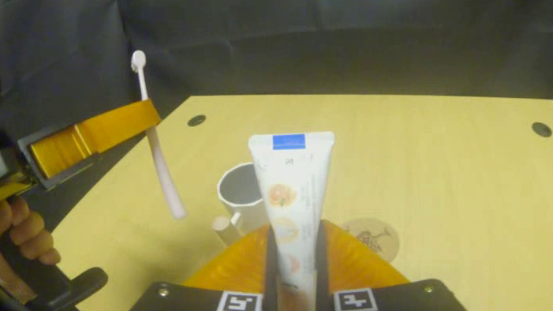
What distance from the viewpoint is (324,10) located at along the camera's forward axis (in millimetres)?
505

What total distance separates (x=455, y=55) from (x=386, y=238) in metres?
0.468

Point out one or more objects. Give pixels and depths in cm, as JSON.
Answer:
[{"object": "desktop", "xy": [483, 201], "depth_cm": 28.1}, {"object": "grey cup", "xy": [242, 189], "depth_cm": 33.1}, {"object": "toothbrush", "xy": [166, 183], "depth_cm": 19.2}, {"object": "round coaster", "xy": [375, 234], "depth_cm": 30.9}, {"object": "toothpaste tube", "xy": [292, 185], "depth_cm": 11.3}]

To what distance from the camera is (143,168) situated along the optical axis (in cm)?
52.6

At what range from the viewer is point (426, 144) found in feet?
1.353

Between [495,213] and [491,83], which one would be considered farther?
[491,83]

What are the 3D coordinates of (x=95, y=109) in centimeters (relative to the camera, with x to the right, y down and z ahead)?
(-71.3, -17.0, 79.5)

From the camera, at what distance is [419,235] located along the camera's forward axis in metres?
0.286

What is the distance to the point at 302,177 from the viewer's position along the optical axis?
0.111 m

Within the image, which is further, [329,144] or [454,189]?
[454,189]

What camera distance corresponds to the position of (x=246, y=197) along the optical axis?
1.091 feet

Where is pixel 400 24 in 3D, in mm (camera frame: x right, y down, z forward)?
(272, -320, 441)

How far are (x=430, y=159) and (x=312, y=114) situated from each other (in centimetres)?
29.5

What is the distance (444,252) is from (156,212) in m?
0.455

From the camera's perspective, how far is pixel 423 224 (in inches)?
11.66

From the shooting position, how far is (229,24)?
63.8 centimetres

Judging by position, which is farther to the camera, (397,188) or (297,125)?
(297,125)

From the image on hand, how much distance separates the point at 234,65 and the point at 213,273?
739 mm
